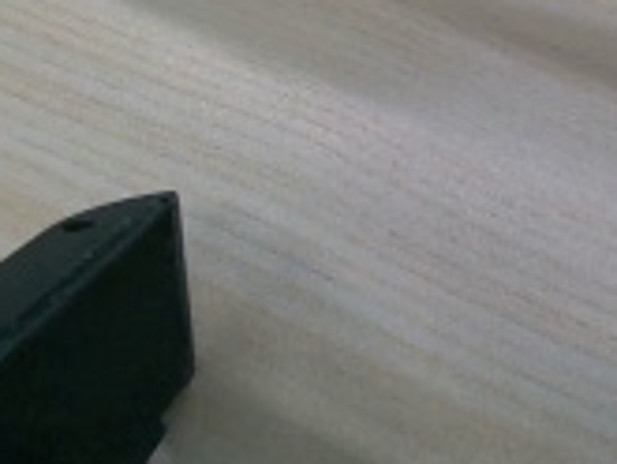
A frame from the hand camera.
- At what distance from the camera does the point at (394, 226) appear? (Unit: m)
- 0.108 m
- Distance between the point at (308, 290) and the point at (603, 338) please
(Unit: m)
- 0.038 m
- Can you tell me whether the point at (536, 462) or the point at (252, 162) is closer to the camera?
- the point at (536, 462)
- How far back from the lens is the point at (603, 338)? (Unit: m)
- 0.097 m
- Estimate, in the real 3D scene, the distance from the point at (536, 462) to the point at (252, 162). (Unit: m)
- 0.054 m
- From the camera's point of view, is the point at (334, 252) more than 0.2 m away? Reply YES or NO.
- NO
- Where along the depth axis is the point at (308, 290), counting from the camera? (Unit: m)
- 0.108 m
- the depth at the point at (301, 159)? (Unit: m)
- 0.115 m
